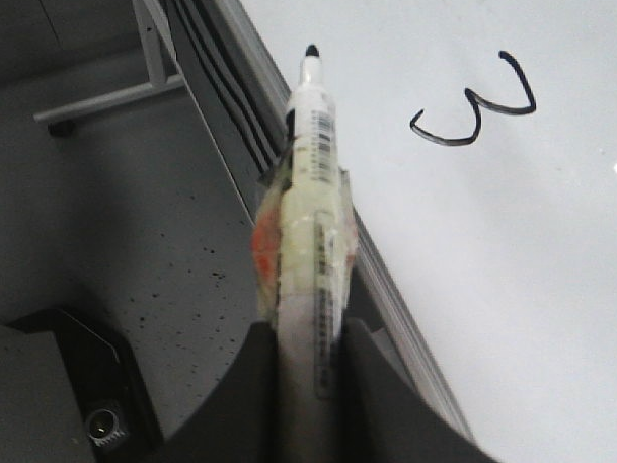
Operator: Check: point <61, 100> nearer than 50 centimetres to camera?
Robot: no
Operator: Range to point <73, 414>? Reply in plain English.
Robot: It's roughly 79.3 centimetres from the lens.
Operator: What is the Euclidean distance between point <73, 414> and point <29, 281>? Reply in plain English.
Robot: Looks like 39.0 centimetres.
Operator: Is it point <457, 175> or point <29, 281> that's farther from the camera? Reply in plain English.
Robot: That's point <29, 281>.
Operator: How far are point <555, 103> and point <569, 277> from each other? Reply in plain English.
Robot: approx 8.4 centimetres
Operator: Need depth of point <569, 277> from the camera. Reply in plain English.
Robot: Somewhere near 24.5 centimetres.
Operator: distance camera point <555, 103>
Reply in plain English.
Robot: Point <555, 103> sits about 24.0 centimetres away.
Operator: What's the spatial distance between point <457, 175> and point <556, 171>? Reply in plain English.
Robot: approx 5.0 centimetres
